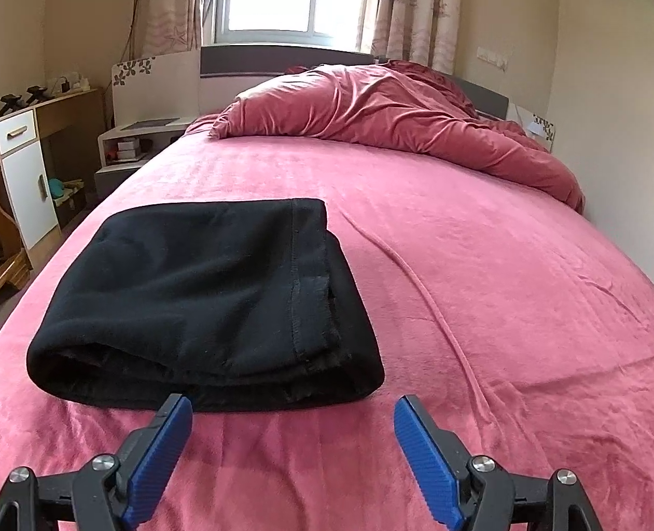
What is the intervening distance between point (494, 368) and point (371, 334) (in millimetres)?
157

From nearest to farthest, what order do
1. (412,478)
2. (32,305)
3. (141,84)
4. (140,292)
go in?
(412,478)
(140,292)
(32,305)
(141,84)

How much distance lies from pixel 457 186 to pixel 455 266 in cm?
47.0

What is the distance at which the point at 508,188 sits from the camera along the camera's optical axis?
3.202 ft

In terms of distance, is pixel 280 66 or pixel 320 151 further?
pixel 280 66

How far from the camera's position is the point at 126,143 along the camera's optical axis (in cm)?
137.3

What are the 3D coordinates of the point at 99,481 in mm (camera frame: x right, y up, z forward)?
(-54, -50, 48)

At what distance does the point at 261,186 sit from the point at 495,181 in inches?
33.73

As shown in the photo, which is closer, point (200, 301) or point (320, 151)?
point (200, 301)

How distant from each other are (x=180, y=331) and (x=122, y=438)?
107 millimetres

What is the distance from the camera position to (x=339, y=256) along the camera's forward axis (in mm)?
293

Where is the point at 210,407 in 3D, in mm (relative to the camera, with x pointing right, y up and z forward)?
(-85, -104, 207)

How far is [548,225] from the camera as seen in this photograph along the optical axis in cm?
74.5

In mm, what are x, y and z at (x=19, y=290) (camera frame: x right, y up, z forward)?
(-1273, -46, 868)

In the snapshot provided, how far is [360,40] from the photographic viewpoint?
4.871 ft

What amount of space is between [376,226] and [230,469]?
1.318ft

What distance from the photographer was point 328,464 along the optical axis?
0.199 m

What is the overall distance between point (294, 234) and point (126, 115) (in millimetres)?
1831

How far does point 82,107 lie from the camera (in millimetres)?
1357

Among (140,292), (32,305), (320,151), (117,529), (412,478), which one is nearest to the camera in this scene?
(117,529)

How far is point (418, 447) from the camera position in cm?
8.6

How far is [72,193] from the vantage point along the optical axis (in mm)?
1343

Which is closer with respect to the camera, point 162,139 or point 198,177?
point 198,177
